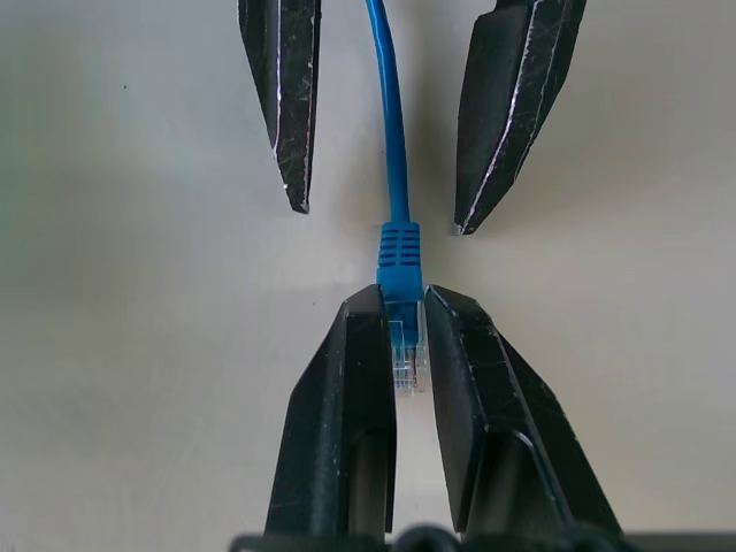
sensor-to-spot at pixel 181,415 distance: 10.2 cm
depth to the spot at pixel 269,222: 11.2 cm
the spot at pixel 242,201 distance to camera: 11.3 cm
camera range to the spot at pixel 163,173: 11.4 cm
